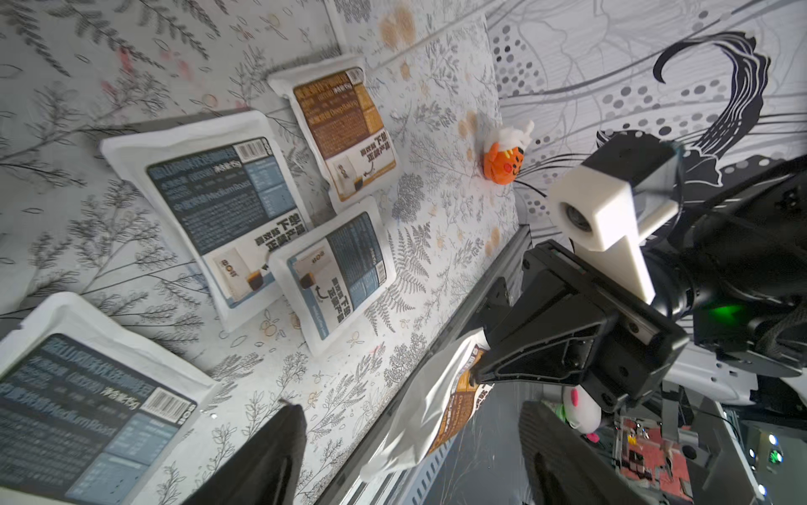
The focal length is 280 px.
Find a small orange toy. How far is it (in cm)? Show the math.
Pixel: (508, 141)
Edges: (486, 142), (523, 155)
Span in pixels = sqrt((523 - 486)**2 + (155 - 142)**2) = 39 px
Real span ~ 6.9 cm
Distance from the camera = focal length * real span / span in pixels = 280 * 6.9 / 39 = 49.5 cm
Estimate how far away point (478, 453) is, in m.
0.498
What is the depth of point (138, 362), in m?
0.157
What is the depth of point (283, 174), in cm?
22.6
